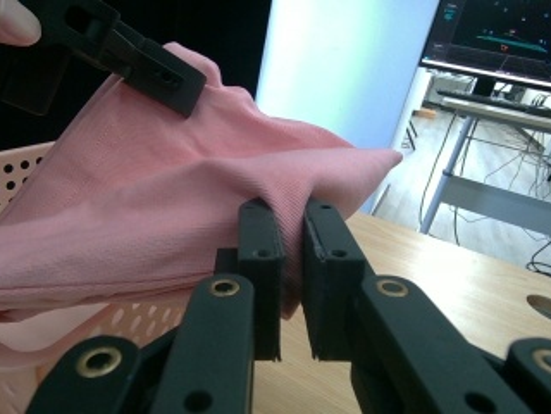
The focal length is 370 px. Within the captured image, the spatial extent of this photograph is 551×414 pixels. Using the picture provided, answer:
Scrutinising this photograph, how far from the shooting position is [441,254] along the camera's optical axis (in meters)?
0.479

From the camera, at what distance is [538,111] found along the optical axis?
1492 mm

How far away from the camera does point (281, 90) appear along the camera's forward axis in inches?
66.70

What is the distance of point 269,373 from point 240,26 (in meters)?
1.326

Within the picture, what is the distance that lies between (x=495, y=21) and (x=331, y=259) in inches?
71.38

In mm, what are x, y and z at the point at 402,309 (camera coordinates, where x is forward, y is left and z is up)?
(65, -22, -18)

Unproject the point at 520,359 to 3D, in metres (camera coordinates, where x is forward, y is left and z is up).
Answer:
(0.057, -0.036, -0.022)

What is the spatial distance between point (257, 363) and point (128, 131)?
181 millimetres

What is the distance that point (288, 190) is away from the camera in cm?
10.0

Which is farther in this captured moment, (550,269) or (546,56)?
(550,269)

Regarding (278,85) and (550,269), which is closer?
(278,85)

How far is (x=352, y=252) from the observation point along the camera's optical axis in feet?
0.258

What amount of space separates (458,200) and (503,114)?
0.476 meters

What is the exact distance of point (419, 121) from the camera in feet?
16.369

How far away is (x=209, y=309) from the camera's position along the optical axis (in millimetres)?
63

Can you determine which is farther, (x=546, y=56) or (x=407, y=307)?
(x=546, y=56)

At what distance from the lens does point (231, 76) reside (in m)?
1.414

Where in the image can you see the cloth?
[166,214]
